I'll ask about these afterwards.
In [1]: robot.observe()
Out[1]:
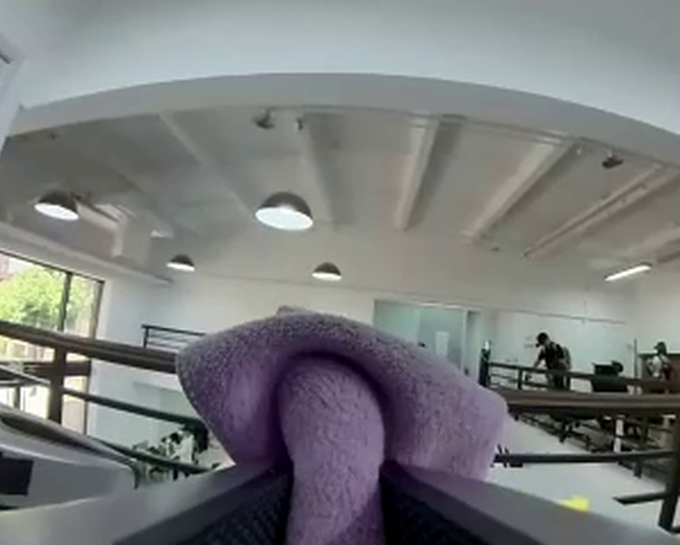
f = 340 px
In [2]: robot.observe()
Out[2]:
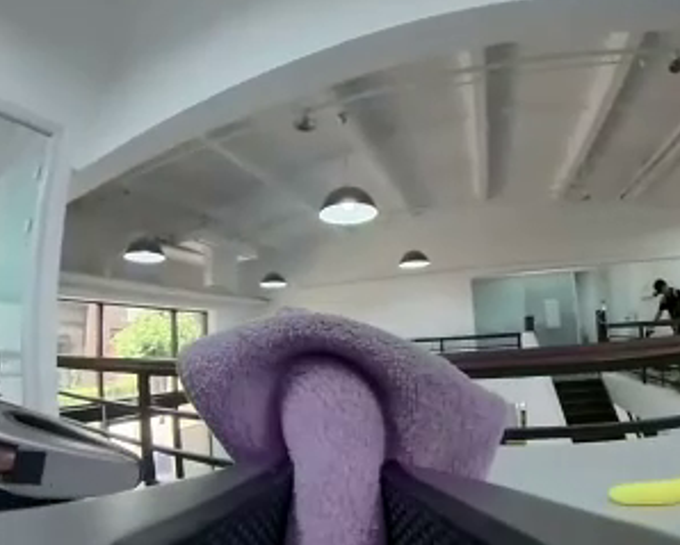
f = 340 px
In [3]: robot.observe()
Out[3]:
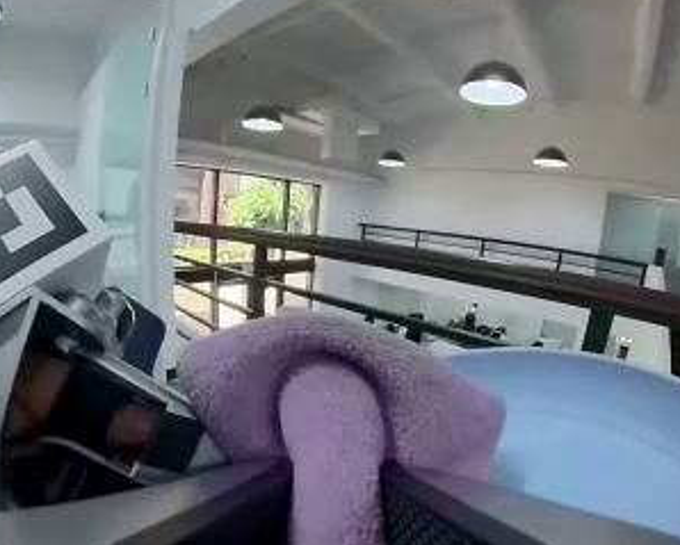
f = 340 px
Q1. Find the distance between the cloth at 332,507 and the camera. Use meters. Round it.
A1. 0.1

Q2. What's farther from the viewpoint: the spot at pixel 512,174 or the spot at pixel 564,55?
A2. spot at pixel 512,174

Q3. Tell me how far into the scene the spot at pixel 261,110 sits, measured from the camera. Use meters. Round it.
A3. 4.2

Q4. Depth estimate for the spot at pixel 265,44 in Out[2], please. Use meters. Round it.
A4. 1.4

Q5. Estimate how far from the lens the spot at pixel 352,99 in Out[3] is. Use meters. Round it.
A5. 6.1

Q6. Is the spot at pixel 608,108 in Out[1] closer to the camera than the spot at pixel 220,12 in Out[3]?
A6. Yes.

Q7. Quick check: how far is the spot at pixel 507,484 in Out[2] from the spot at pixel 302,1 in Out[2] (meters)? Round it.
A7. 2.0

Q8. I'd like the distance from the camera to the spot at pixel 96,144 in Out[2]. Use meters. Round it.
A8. 1.9

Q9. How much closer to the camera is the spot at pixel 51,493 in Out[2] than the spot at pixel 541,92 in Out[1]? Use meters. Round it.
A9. 1.2

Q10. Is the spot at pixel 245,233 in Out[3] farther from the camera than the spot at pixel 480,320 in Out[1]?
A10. No.

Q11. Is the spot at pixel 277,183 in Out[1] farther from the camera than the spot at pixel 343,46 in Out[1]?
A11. Yes.

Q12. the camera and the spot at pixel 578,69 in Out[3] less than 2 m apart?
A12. No.

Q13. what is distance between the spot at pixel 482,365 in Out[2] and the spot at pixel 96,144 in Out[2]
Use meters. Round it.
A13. 2.5

